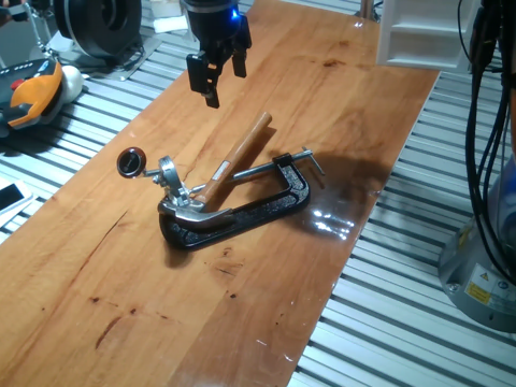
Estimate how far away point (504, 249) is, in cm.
68.0
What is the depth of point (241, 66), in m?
0.845
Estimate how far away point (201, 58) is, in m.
0.722
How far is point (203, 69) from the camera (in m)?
0.732
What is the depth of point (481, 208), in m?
0.712
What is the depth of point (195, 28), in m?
0.724
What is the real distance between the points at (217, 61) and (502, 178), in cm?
45.3
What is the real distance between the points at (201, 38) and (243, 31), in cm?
10.4
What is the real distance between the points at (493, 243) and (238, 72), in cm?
49.8
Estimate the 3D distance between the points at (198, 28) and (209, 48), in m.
0.033
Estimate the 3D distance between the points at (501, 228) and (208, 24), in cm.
50.0
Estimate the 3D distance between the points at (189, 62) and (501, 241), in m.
0.512
